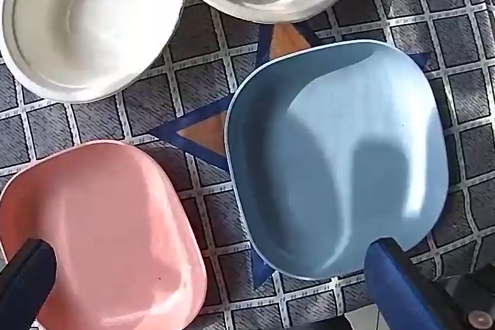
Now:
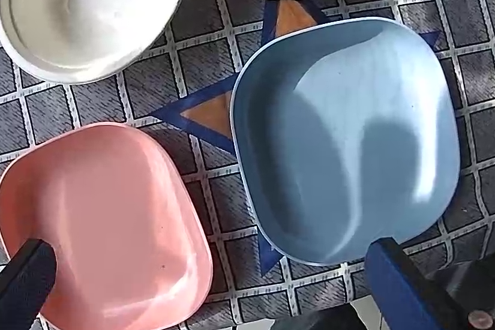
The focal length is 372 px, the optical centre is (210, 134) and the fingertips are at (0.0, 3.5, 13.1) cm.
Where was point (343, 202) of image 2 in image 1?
[334, 218]
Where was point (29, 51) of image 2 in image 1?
[30, 69]
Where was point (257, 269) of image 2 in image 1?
[250, 282]
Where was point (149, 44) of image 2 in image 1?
[148, 66]
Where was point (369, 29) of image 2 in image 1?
[361, 50]
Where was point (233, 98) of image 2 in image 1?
[228, 118]
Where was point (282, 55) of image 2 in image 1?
[276, 76]
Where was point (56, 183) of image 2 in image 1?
[56, 198]
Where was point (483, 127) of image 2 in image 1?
[473, 144]
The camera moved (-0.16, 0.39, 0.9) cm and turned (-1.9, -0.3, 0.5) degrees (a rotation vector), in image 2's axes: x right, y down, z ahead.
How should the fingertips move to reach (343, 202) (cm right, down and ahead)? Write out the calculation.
Match in image 1: (334, 218)
Lens distortion: small
Corrected for the turn = (334, 218) rotated by (1.9, 0.3, -0.5) degrees = (336, 204)
Shift in x = 336 - 343 = -7 px, too small to triangulate
Depth ≈ 24.6 cm
Right of the camera ≈ 9.4 cm
Down from the camera ≈ 4.8 cm
Offset = (right, down, depth) - fingertips = (9.4, 4.8, 24.6) - (0.0, 3.5, 13.1) = (9.4, 1.3, 11.5) cm
Would the fingertips close on that exact spot? no
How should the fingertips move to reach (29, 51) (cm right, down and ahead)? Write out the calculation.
Match in image 1: (30, 69)
Lens distortion: too large to triangulate
Depth ≈ 22.3 cm
Right of the camera ≈ -12.1 cm
Down from the camera ≈ -5.5 cm
Offset = (right, down, depth) - fingertips = (-12.1, -5.5, 22.3) - (0.0, 3.5, 13.1) = (-12.1, -9.0, 9.2) cm
Would the fingertips close on that exact spot? no
